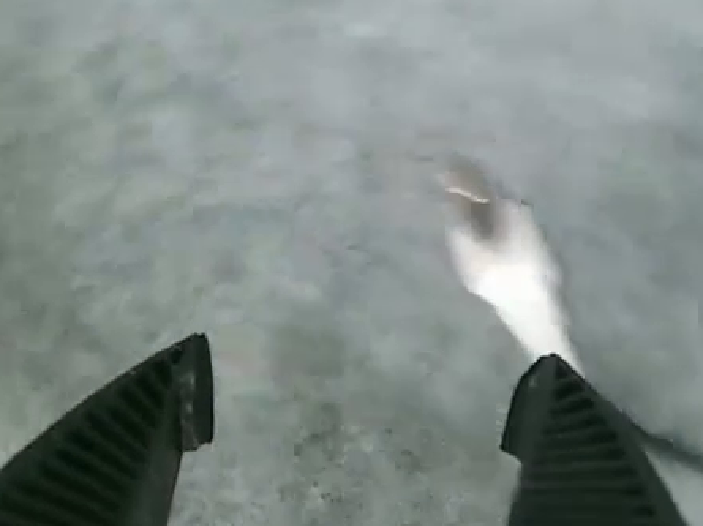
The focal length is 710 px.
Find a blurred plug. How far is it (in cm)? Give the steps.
Pixel: (507, 269)
Opposite edges: (466, 290), (550, 249)
Size in pixels = √((550 - 466)² + (290 - 249)²) = 93 px
True size ≈ 1.9 cm
Depth = focal length · true size / size in pixels = 710 · 1.9 / 93 = 14.5 cm
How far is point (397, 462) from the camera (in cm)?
18.0
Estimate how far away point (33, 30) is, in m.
0.138
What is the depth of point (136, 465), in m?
0.097
